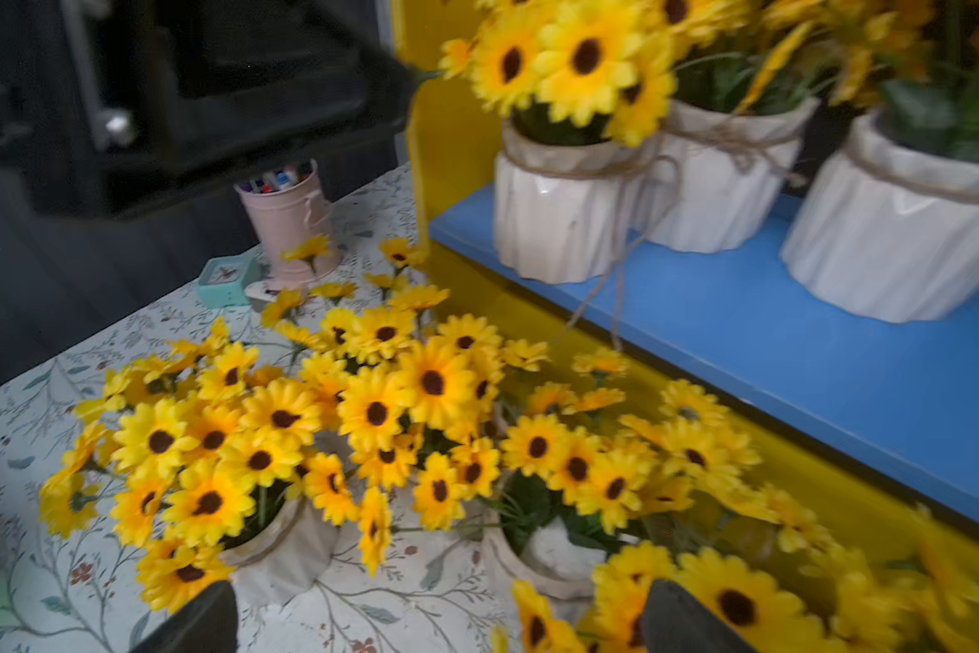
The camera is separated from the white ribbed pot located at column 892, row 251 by 219 mm.
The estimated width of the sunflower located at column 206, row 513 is 34 mm.
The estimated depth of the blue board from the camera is 206 mm.
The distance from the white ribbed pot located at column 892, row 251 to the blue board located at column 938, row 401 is 74 mm.
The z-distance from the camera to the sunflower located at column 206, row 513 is 196 mm.
